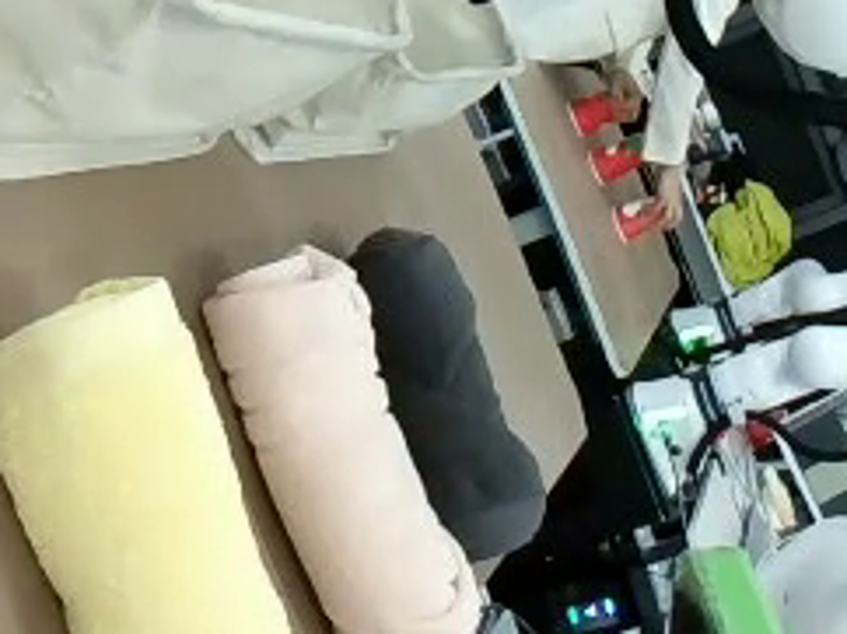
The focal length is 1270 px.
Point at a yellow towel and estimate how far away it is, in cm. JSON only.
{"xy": [169, 576], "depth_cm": 42.3}
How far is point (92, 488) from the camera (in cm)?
42.6
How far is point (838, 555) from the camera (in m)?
0.974
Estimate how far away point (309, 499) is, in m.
0.597
